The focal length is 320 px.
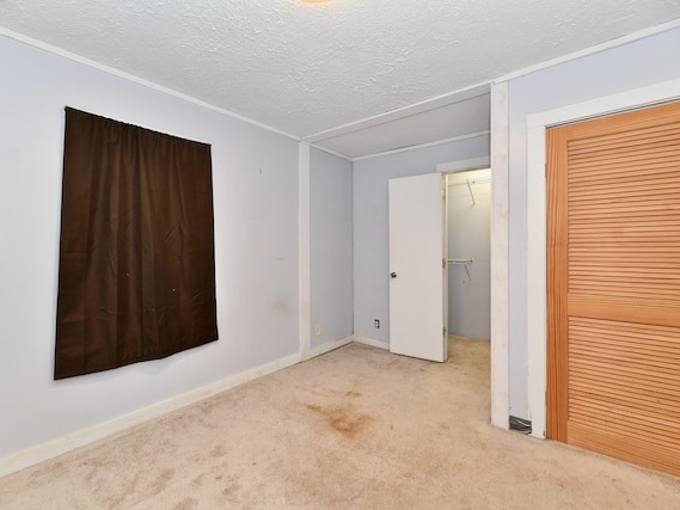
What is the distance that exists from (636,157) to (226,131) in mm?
2913

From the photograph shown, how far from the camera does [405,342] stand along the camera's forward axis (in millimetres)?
3741

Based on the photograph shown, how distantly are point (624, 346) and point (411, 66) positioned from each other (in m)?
2.15

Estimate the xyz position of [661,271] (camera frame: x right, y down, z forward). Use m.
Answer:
(1.78, 0.09, 1.78)

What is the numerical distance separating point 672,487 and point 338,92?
3.08m

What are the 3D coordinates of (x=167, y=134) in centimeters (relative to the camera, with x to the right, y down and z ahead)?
(-131, -92, 240)

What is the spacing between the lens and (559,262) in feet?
6.71

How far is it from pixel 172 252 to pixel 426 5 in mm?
2263

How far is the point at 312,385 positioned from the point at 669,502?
2.28 metres

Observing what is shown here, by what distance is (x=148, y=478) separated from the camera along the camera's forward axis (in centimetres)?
172

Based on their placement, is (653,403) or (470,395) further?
(470,395)

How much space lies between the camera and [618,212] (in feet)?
6.19

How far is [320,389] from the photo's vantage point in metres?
2.80

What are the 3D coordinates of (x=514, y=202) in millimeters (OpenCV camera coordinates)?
(1193, -359, 2191)

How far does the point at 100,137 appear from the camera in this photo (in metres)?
2.04

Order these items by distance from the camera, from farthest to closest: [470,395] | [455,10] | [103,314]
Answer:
[470,395]
[103,314]
[455,10]

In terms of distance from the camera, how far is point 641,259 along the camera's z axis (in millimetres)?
1830

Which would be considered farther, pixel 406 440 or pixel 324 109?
pixel 324 109

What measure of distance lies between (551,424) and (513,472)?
0.51 meters

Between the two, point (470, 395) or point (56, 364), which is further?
point (470, 395)

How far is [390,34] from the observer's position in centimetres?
177

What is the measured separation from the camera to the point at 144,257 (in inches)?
88.5

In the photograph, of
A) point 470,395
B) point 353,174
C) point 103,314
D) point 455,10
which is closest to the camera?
point 455,10
